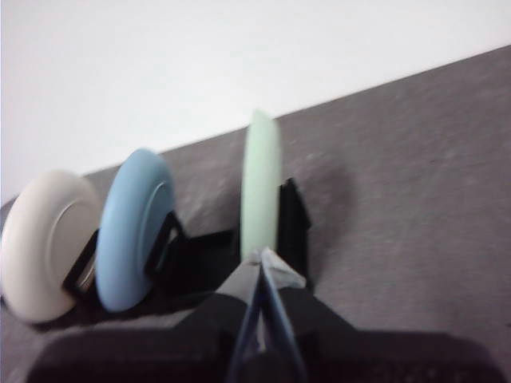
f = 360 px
Q: Is the gripper currently to the right of the plate at (140, 195), so that it must move left?
A: Yep.
Q: Is the plate at (140, 195) still farther away than 50cm along the line the tool tip is pointing?
A: Nope.
